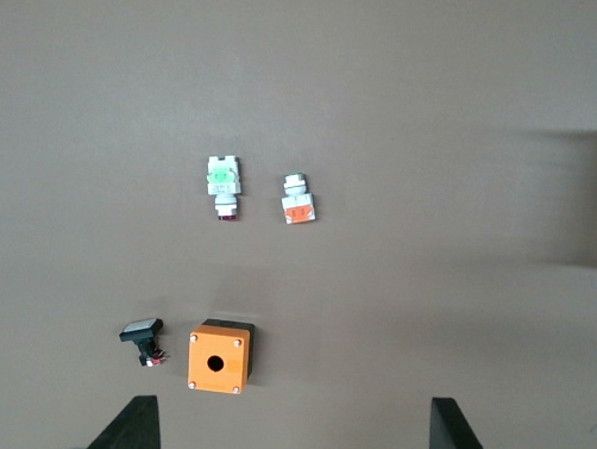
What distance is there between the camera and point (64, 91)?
0.649m

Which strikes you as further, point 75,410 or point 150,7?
point 75,410

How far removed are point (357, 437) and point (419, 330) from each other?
0.595 feet

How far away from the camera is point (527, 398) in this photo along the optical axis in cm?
60.6

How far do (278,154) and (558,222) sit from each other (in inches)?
14.85

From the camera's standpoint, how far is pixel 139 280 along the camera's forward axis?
2.167 ft

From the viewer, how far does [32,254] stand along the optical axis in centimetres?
67.7

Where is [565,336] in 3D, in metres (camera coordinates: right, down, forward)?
(0.360, 0.151, 0.592)

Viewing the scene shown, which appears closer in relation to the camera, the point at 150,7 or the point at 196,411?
the point at 150,7

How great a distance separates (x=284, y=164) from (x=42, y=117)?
1.122ft

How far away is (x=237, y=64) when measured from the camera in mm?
617

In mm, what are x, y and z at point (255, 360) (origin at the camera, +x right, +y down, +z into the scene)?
(-61, 193, 650)

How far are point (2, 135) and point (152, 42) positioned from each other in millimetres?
250

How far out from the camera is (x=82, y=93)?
647 mm

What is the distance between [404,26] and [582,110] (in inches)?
9.73

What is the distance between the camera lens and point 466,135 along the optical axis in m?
0.588

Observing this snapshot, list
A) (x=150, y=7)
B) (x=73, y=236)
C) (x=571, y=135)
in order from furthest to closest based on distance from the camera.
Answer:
(x=73, y=236) → (x=150, y=7) → (x=571, y=135)

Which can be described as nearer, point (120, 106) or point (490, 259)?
point (490, 259)

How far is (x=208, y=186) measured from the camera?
637 millimetres

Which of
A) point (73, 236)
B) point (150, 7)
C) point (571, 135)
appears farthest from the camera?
point (73, 236)

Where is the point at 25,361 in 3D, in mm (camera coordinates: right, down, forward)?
(-406, 204, 694)

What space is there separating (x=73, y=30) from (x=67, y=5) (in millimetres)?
32

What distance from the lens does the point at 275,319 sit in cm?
64.1
